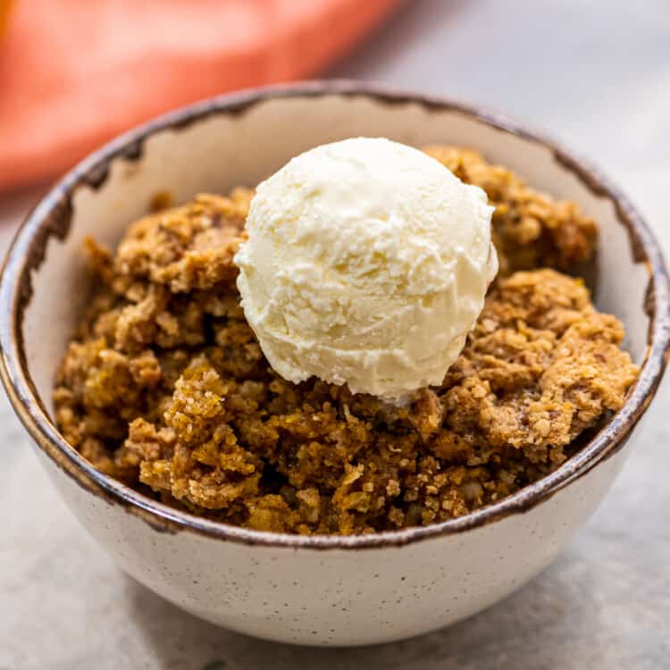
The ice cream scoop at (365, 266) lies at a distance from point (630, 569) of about 10.9 cm.
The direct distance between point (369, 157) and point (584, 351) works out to 6.1 cm.
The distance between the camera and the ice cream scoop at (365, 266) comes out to 28.5 cm.
